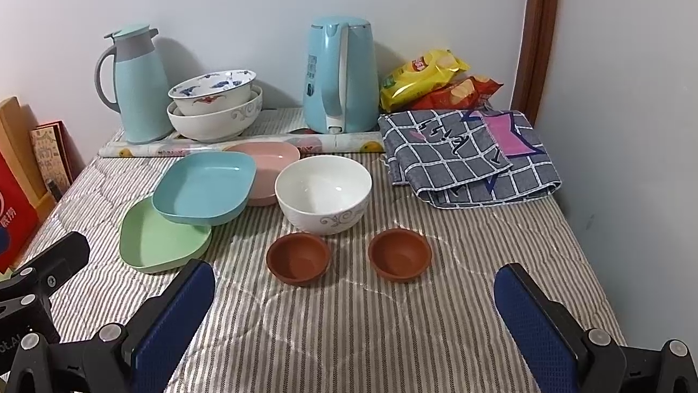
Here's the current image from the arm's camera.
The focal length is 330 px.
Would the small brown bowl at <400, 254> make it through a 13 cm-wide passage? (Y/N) Y
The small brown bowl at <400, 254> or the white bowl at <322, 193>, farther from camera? white bowl
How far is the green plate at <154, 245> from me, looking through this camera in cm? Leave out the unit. 39.2
